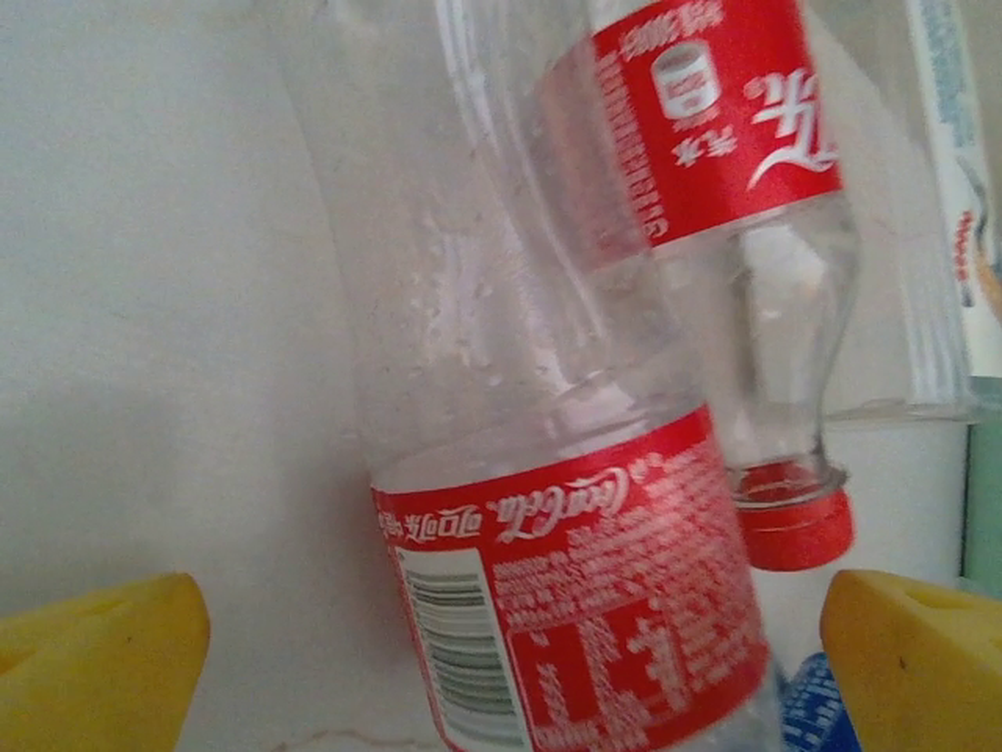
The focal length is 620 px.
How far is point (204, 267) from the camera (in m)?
0.115
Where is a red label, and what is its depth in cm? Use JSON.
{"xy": [583, 607], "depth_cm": 8.7}
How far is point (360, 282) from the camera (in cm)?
13.2
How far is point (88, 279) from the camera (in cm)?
10.4
